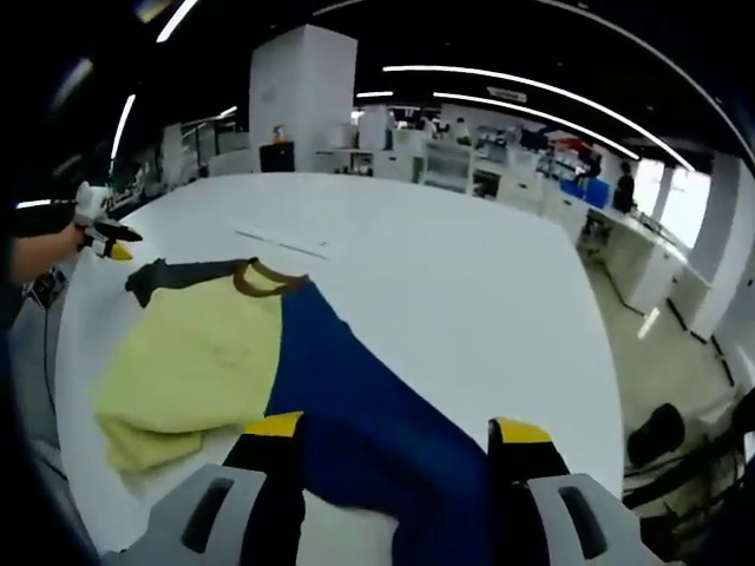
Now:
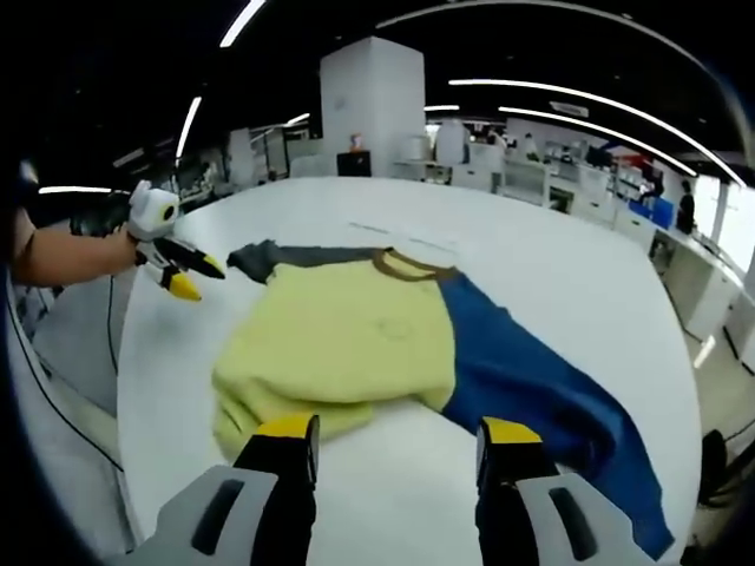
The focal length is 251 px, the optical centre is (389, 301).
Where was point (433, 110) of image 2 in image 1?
[366, 96]
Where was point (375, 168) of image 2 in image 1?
[299, 158]
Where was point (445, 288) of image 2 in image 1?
[287, 303]
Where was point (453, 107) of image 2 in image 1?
[387, 94]
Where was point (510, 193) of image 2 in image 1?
[431, 179]
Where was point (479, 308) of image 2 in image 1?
[317, 324]
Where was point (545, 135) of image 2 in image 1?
[480, 119]
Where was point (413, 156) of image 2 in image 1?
[336, 144]
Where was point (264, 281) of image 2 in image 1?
[145, 306]
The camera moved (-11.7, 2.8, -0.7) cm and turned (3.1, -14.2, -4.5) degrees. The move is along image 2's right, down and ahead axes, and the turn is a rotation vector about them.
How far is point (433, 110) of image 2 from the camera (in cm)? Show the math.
Match in image 1: (366, 96)
Lens distortion: too large to triangulate
Depth ≈ 451.0 cm
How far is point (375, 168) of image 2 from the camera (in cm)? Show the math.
Match in image 1: (299, 158)
Lens distortion: too large to triangulate
Depth ≈ 260.1 cm
